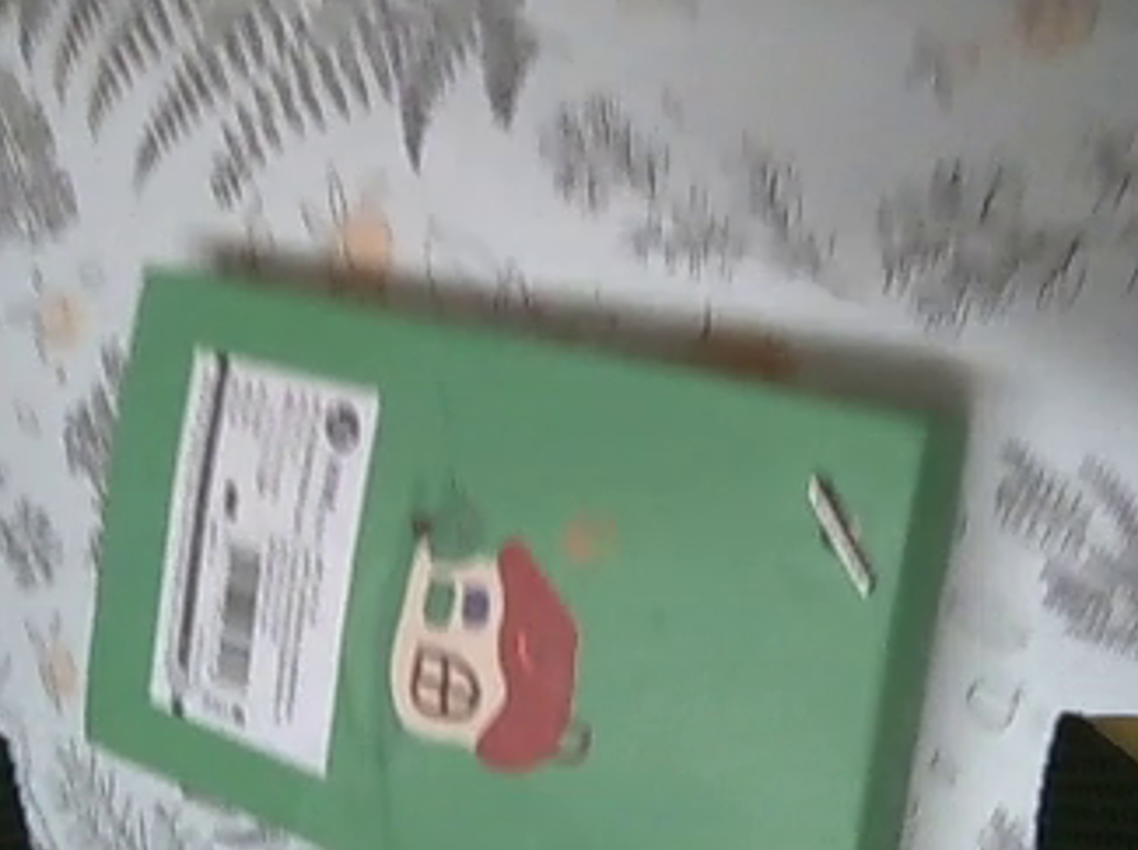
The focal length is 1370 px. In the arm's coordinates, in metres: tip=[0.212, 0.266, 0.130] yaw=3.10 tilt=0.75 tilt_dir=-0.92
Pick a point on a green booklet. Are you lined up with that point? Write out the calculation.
Green booklet: pixel (526, 638)
Where the gripper would land if lowered vertically: (925, 605)
Offset right in the picture ≈ -0.058 m
Offset up in the picture ≈ -0.006 m
Picture right, in the arm's axes = (cos(yaw), sin(yaw)) = (cos(3.10), sin(3.10)) = (-0.999, 0.042)
Picture up, in the arm's axes = (-sin(yaw), cos(yaw)) = (-0.042, -0.999)
Move = offset right × picture right + offset up × picture up = -0.058 × (-0.999, 0.042) + (-0.006) × (-0.042, -0.999) = (0.058, 0.004) m
Goal = tip + move = (0.212, 0.266) + (0.058, 0.004) = (0.270, 0.270) m
Length of the move = √(0.058² + 0.004²) = 0.058 m
Lined up (within 0.02 m)? 0.058 ≥ 0.02, so no
